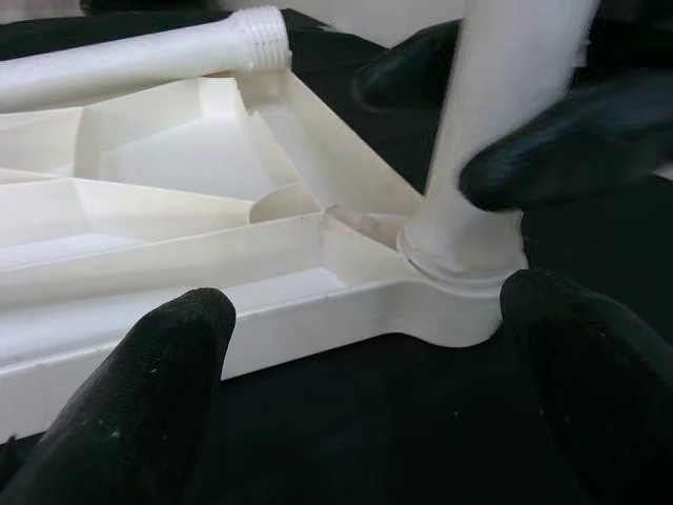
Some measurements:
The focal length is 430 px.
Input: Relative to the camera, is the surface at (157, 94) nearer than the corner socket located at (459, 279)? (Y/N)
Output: N
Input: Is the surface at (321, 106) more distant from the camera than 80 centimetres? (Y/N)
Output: N
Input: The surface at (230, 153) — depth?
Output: approx. 32.7 centimetres
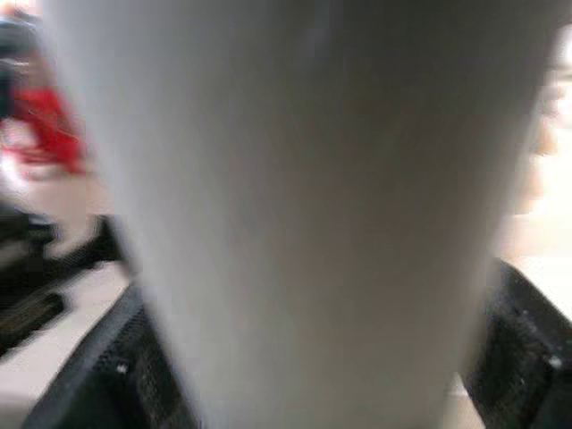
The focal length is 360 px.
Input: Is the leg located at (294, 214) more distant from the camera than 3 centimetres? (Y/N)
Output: Y
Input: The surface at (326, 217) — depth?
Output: approx. 4.5 centimetres
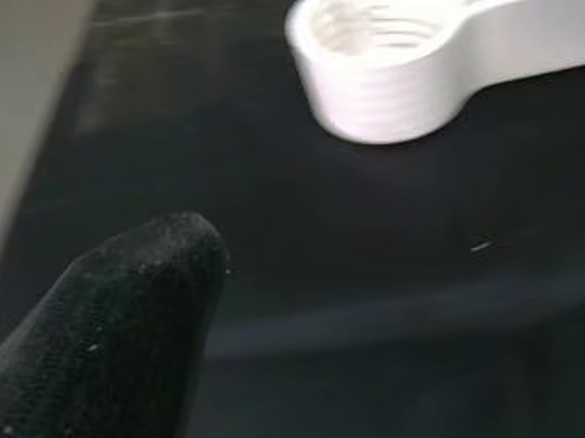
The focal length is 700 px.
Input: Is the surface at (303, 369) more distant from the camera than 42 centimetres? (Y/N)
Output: N
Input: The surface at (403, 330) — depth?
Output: approx. 19.8 centimetres
